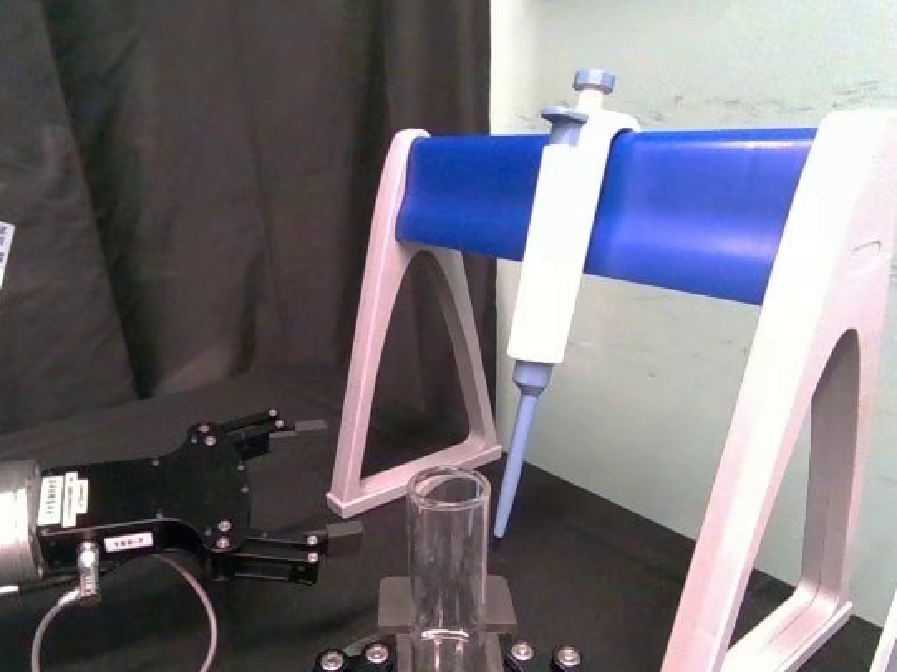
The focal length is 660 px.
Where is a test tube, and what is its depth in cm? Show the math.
Pixel: (440, 551)
Edges: (413, 598), (484, 598)
Span in the image = 484 - 413 = 71 px
Actual span ≈ 1.6 cm
Depth = focal length · actual span / span in the image = 660 · 1.6 / 71 = 14.9 cm
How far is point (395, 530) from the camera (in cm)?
49.5
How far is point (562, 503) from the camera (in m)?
0.520
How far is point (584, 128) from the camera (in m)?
0.297
